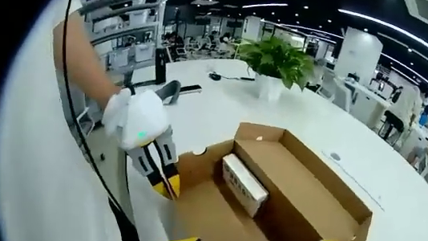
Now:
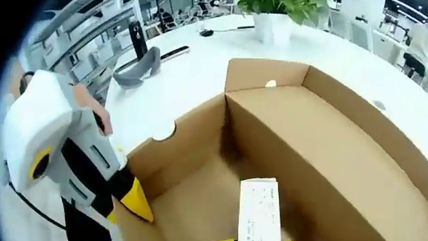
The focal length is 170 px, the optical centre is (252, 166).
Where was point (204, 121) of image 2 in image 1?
[221, 152]
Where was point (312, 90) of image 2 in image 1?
[285, 145]
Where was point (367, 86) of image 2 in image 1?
[330, 143]
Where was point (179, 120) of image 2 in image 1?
[209, 147]
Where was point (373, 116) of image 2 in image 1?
[318, 163]
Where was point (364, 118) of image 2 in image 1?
[312, 164]
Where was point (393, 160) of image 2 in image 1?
[329, 190]
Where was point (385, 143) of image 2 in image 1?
[323, 179]
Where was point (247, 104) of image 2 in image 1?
[245, 148]
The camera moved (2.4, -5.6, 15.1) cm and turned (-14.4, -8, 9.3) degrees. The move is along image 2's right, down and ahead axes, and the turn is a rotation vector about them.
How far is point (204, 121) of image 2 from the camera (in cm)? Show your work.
In image 1: (221, 152)
Lens distortion: small
Without the rotation = (221, 152) rotated by (14.4, 8, -9.3) degrees = (239, 111)
Shift in x = 239 - 204 = 35 px
Pixels from centre = 239 - 252 = -13 px
Depth = (focal length × move right - pixels from centre × move ahead) / shift = (170 × 2.4 - (-13) × 15.1) / 35 = (408 - (-196.3)) / 35 = 604.3 / 35 = 17.3 cm
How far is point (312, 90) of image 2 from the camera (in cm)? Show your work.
In image 1: (285, 145)
Lens distortion: too large to triangulate
Depth by eye ≈ 24.0 cm
